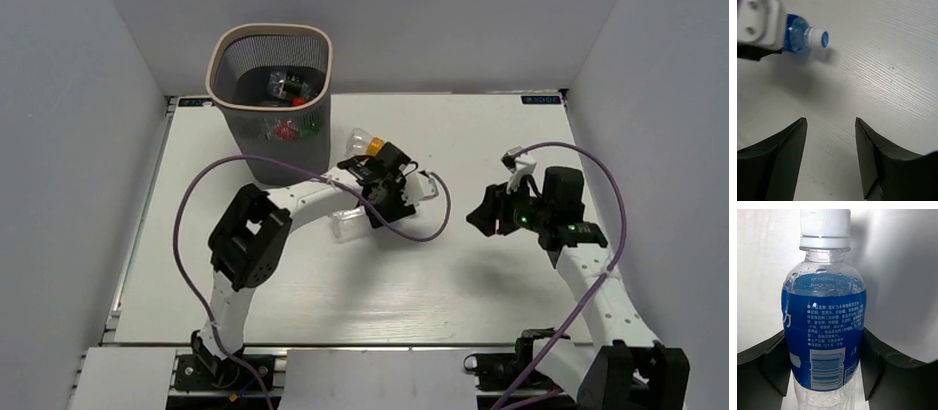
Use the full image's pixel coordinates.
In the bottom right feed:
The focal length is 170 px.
What's the spatial distance between the white cap at x=825, y=228 and the spot at x=826, y=280? A rough figure will do.
=> 0.03 metres
How far off is the spot at x=843, y=374 from whoever took this picture? A rough figure will do.
=> 0.11 metres
More than 0.056 metres between the camera and the white cap at x=825, y=228?
=> Yes
How far off is the spot at x=747, y=225 from the spot at x=885, y=231? A rough figure will do.
=> 0.13 metres
